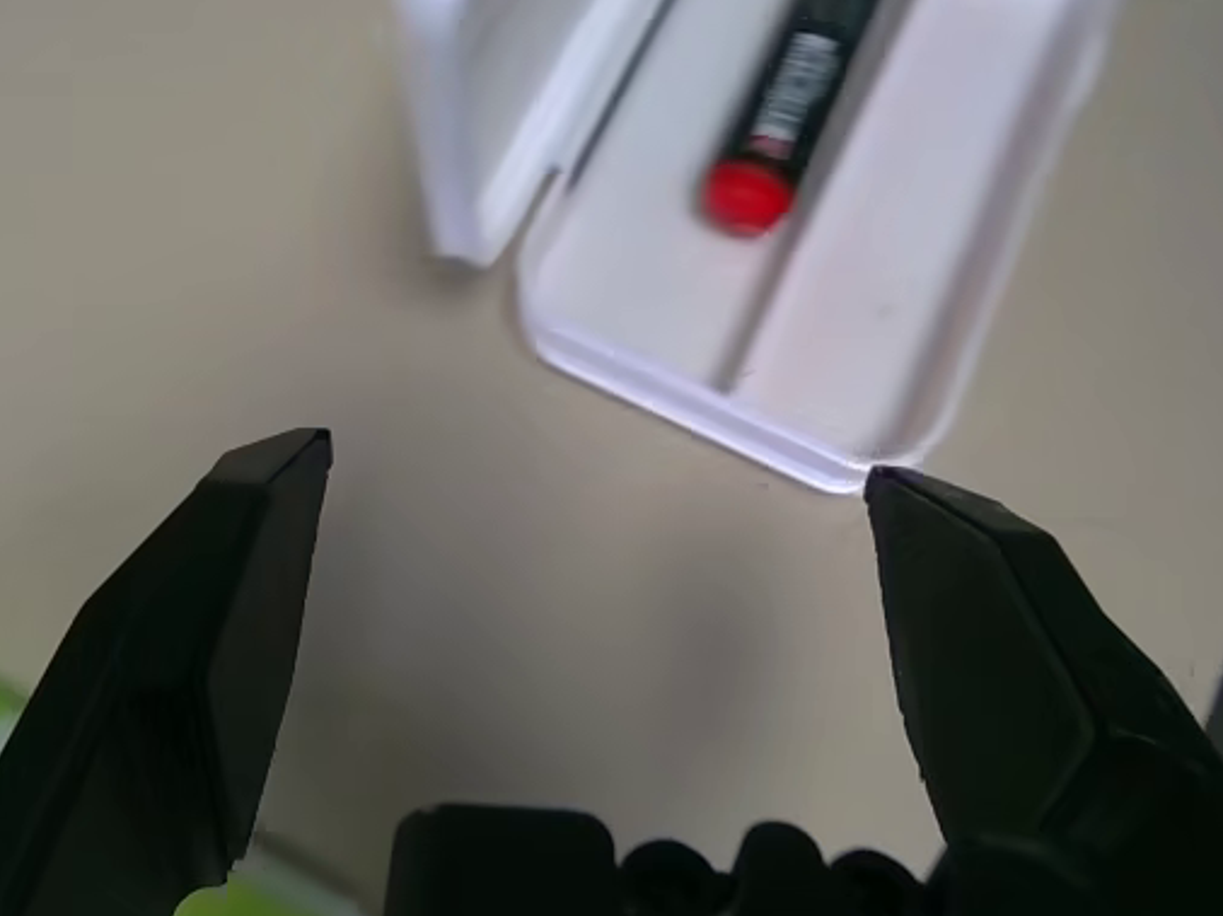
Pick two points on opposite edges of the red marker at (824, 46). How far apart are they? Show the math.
True size: about 1.5 cm
Opposite edges: (784, 26), (851, 60)
Apparent size = sqrt((851 - 784)^2 + (60 - 26)^2) = 75 px
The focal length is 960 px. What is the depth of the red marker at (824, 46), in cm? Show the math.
Distance from the camera = focal length * true size / apparent size = 960 * 1.5 / 75 = 19.2 cm
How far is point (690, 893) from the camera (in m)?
0.061
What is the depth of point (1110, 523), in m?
0.176
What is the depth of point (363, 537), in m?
0.174
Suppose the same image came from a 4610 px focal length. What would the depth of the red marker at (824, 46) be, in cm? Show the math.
Distance from the camera = focal length * true size / apparent size = 4610 * 1.5 / 75 = 92.2 cm
